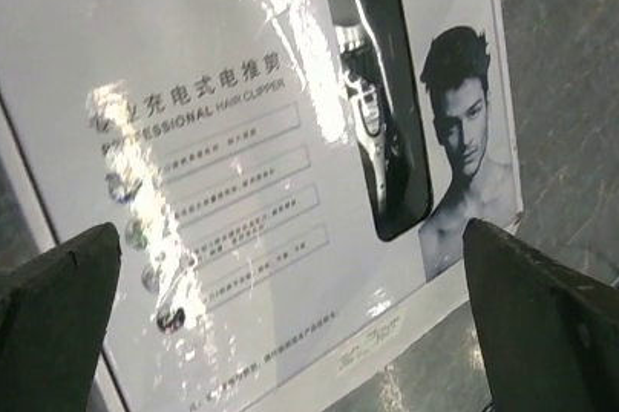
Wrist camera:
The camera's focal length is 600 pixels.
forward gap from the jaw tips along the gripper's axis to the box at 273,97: 10.7cm
